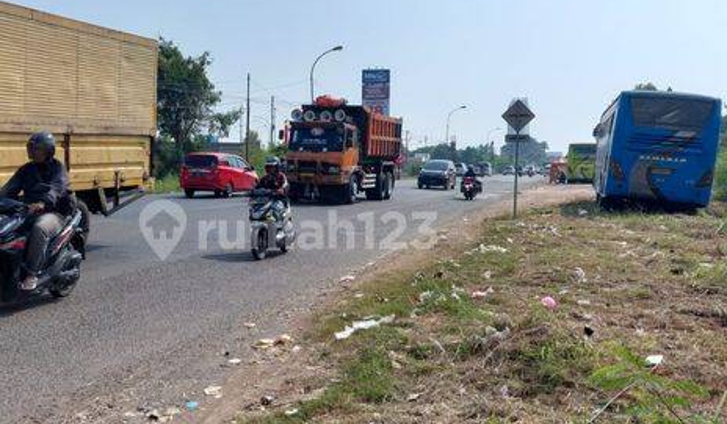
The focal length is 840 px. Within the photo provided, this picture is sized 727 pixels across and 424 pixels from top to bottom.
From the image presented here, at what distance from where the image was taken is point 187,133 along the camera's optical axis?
4962cm

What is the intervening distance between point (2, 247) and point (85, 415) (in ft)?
10.2

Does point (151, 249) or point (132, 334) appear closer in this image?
point (132, 334)

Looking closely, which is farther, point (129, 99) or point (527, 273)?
point (129, 99)

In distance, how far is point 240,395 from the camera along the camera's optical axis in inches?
222

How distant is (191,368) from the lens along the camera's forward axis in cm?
633

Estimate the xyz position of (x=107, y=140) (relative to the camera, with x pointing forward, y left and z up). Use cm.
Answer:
(1253, 389, 110)

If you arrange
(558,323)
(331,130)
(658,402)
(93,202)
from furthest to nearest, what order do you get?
(331,130) → (93,202) → (558,323) → (658,402)

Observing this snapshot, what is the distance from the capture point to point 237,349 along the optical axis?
22.9 ft

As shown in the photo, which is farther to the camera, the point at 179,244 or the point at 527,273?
the point at 179,244

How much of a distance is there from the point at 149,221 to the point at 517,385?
1383cm

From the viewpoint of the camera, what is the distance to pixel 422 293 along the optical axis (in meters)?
8.82

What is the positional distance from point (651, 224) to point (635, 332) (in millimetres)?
10656

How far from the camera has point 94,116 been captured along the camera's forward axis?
474 inches

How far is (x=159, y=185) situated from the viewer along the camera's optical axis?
3662cm

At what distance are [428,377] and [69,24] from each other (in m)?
8.27

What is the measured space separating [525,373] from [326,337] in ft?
7.55

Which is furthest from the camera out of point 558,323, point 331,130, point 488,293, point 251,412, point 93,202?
point 331,130

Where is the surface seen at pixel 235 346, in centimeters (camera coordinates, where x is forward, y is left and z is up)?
(708, 109, -115)

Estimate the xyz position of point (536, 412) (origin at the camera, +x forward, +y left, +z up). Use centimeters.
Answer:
(463, -93, -108)

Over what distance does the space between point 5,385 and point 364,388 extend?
250 cm

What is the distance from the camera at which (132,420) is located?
201 inches

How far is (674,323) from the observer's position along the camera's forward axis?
687 centimetres
